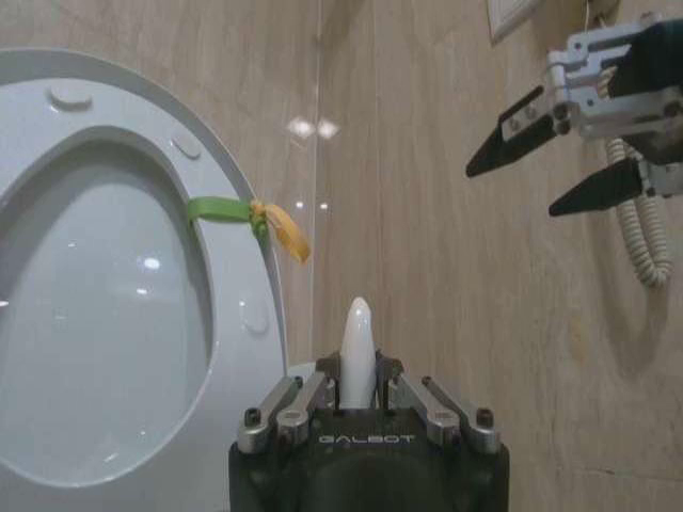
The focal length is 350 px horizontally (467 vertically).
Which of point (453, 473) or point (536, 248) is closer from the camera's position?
point (453, 473)

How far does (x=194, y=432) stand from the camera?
335 mm

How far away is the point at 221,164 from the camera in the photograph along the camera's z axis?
1.692 feet

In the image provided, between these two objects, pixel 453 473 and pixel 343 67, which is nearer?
pixel 453 473

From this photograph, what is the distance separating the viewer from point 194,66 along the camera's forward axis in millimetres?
855

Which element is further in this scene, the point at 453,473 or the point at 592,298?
the point at 592,298

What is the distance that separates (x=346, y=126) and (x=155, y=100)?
0.545 metres

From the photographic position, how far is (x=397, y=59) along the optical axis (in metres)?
0.837

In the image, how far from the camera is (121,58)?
74.5 cm

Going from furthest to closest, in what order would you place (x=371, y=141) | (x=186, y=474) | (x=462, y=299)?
(x=371, y=141)
(x=462, y=299)
(x=186, y=474)

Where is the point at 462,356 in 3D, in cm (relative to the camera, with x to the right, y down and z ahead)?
(19.8, 12.1, 57.5)

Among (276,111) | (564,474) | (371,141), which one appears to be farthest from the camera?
(276,111)

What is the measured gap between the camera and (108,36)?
736 mm

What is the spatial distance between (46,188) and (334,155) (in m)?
0.691

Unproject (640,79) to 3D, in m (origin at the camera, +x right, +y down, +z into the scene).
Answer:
(0.144, -0.065, 0.166)

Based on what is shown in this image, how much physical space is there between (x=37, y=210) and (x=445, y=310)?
57.8 cm

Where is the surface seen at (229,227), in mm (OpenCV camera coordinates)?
(-153, -32, 463)

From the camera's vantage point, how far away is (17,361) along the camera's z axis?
0.330 metres

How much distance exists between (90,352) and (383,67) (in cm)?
76.5

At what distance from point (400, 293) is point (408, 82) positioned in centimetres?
36.9

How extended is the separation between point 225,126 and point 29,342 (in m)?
0.620

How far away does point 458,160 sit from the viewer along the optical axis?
647mm

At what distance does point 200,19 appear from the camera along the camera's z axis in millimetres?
888
